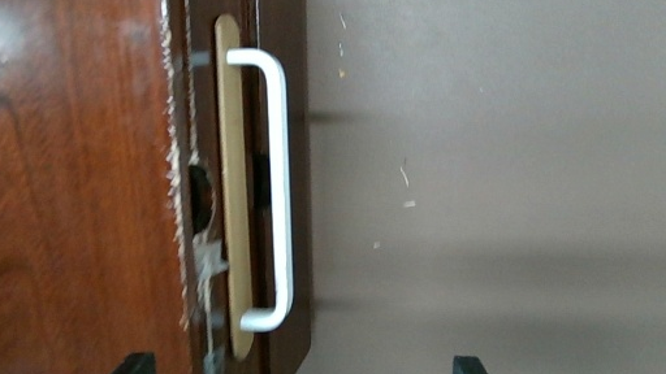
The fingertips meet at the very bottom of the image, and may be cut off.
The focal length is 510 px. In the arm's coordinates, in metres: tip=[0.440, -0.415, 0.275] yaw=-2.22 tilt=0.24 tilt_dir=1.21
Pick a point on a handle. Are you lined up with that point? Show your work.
Handle: pixel (259, 320)
Where the gripper would land: (399, 198)
Error right in the image ≈ -0.064 m
Error up in the image ≈ -0.042 m
Image right, in the arm's axes = (cos(yaw), sin(yaw)) = (cos(-2.22), sin(-2.22)) = (-0.605, -0.797)
Image up, in the arm's axes = (-sin(yaw), cos(yaw)) = (0.797, -0.605)
Move = error right × image right + error up × image up = -0.064 × (-0.605, -0.797) + (-0.042) × (0.797, -0.605) = (0.005, 0.076) m
Target = tip + move = (0.440, -0.415) + (0.005, 0.076) = (0.445, -0.339) m
Distance to move = √(0.005² + 0.076²) = 0.076 m
Lined up (within 0.02 m)? 0.076 ≥ 0.02, so no
